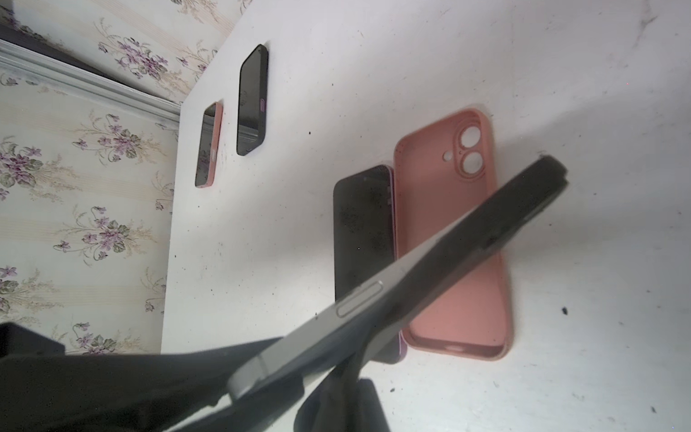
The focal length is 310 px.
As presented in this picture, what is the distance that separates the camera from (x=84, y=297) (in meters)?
0.636

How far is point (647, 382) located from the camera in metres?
0.135

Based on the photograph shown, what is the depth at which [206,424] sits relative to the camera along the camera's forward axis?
8.7cm

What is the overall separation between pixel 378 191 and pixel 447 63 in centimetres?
10.5

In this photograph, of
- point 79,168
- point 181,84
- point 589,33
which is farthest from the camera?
point 181,84

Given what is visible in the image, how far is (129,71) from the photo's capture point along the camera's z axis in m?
0.740

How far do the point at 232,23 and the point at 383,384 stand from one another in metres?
0.663

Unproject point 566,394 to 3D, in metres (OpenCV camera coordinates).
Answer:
(0.114, 0.086, 0.156)

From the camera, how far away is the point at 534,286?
17.2 cm

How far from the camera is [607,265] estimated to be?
0.496ft

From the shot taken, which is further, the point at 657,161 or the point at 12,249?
the point at 12,249

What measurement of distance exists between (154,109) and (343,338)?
90.4 cm

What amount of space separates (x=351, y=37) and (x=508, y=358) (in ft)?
1.011

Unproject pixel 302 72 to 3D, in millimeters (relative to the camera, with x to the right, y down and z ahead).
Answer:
(-55, -169, 389)

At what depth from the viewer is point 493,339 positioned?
183 mm

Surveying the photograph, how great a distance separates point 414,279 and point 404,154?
0.163 metres

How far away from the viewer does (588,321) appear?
0.153 meters

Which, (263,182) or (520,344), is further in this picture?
(263,182)

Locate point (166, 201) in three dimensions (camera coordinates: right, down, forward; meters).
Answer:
(-0.460, -0.035, 0.788)

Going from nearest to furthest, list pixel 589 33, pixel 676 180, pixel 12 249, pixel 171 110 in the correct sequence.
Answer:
pixel 676 180
pixel 589 33
pixel 12 249
pixel 171 110

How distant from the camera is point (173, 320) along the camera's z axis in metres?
0.618

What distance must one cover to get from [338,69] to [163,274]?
0.663m
